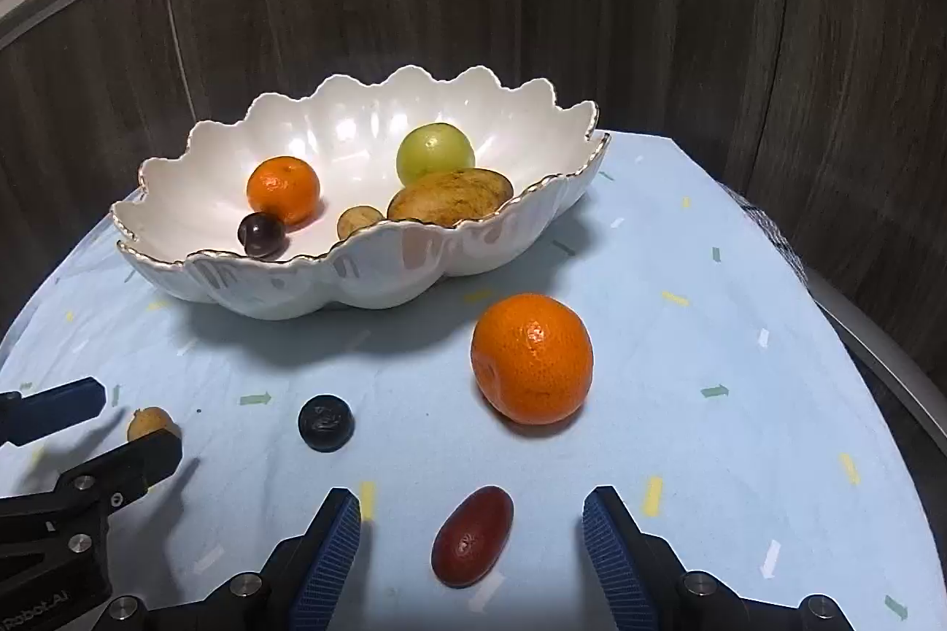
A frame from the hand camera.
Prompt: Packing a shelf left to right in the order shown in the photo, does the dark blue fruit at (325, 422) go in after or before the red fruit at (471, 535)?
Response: Before

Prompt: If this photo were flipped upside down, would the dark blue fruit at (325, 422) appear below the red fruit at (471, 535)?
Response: Yes

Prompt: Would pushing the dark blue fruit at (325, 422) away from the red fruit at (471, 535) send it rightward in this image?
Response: No

